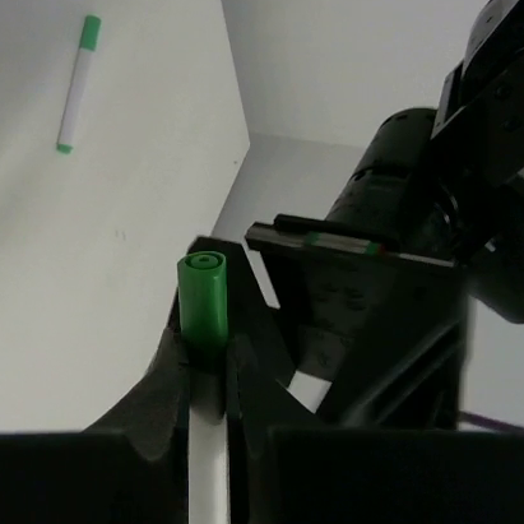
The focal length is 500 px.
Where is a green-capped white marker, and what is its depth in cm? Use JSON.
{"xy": [88, 40], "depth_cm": 43.8}
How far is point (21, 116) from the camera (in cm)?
39.0
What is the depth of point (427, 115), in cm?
25.3
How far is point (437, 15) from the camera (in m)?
0.67
